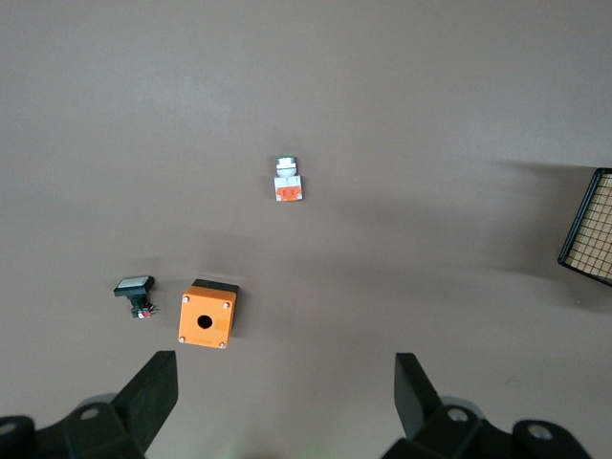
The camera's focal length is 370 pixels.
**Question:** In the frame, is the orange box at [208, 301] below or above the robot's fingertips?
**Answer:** The orange box at [208, 301] appears above the robot's fingertips in the frame.

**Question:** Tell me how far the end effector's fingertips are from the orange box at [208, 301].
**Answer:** Around 39.1 centimeters to the orange box at [208, 301].

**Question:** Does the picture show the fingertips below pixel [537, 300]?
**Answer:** Yes.

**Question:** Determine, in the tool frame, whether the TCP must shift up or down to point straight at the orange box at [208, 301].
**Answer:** It's down in the gripper's frame.

